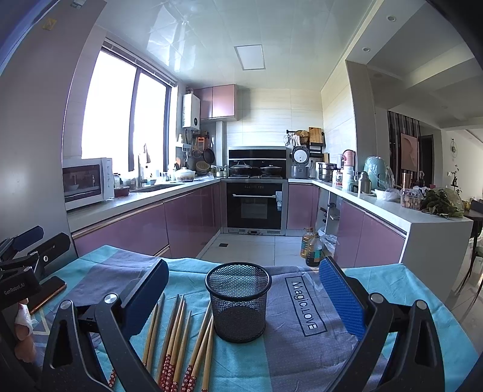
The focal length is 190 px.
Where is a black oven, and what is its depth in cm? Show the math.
Position in the image: (255, 207)
Endpoints: (223, 206), (286, 207)
Size in pixels = sqrt((286 - 223)**2 + (207 - 206)**2) = 63 px
Physical size ~ 85.5 cm
Depth = focal length * physical size / size in pixels = 190 * 85.5 / 63 = 257.9 cm
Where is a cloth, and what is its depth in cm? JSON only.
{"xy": [289, 358], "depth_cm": 17.6}
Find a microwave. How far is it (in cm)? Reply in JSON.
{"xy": [87, 180], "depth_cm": 69.4}
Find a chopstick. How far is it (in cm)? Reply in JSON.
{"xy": [207, 313], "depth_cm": 26.3}
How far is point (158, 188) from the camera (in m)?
1.633
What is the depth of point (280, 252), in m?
2.050
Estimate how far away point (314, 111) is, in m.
2.505
